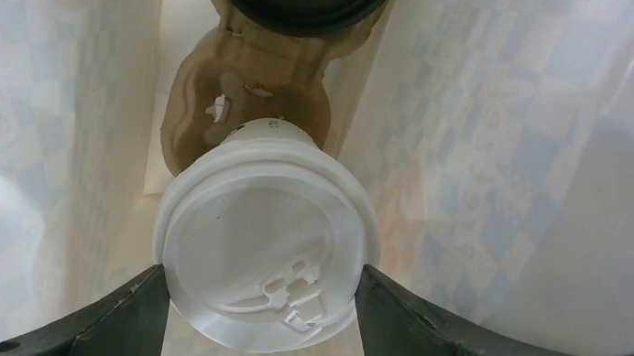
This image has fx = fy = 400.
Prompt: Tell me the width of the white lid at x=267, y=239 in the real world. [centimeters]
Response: 8.0 centimeters.

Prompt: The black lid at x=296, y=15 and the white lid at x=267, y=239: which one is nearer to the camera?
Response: The white lid.

